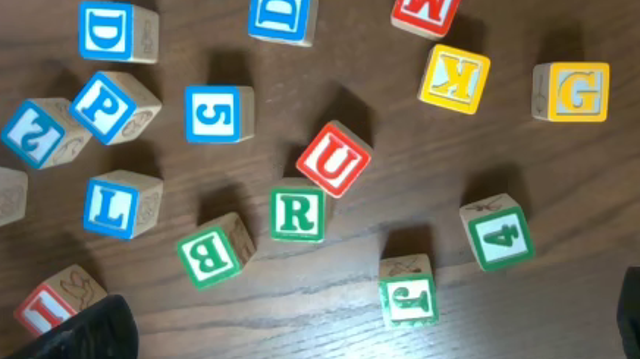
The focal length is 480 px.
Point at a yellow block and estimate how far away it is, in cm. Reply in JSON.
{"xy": [458, 68], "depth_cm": 24.5}
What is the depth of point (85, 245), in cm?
30.3
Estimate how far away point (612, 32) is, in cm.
26.8
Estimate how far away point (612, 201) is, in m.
0.279
